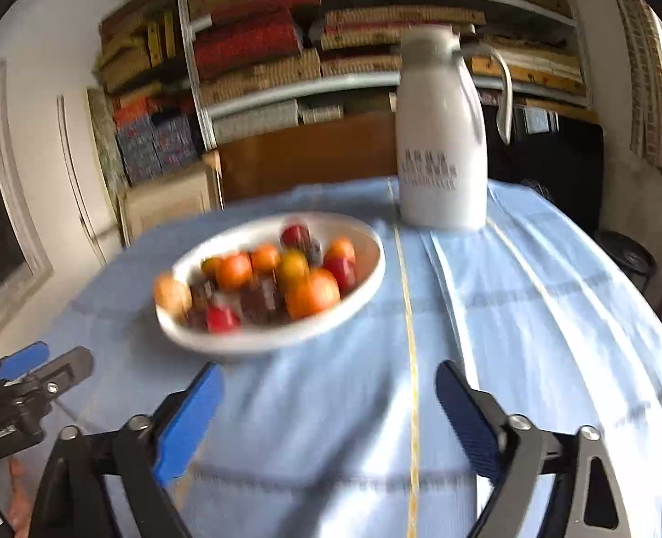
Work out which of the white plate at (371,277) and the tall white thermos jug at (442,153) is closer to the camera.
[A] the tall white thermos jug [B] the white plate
[B] the white plate
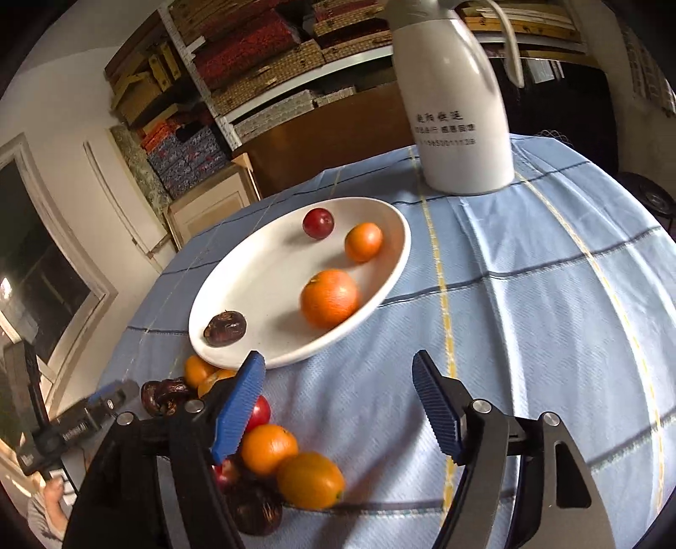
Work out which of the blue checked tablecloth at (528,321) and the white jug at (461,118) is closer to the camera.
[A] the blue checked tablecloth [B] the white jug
[A] the blue checked tablecloth
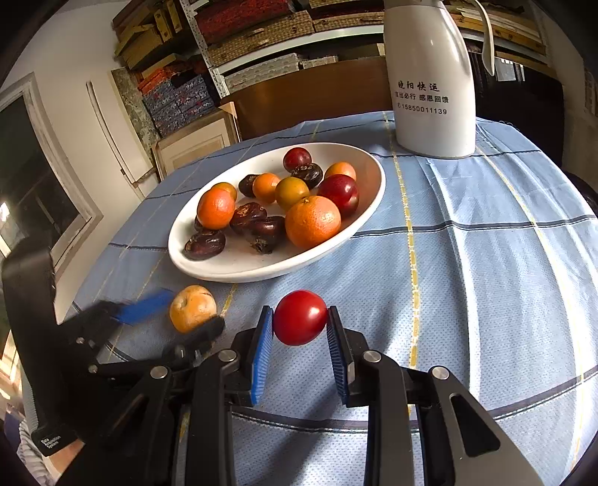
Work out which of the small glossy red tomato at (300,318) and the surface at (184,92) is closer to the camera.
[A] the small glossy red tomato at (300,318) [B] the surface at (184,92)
[A] the small glossy red tomato at (300,318)
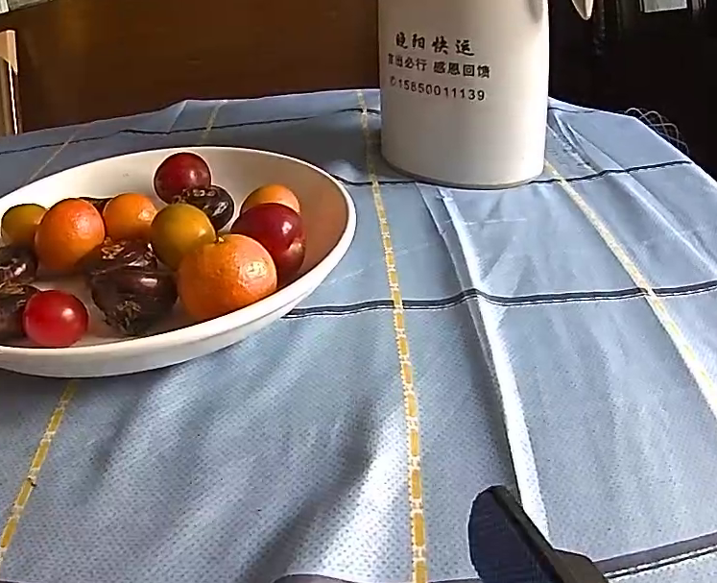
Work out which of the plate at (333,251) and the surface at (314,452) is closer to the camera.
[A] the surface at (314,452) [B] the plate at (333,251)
[A] the surface at (314,452)
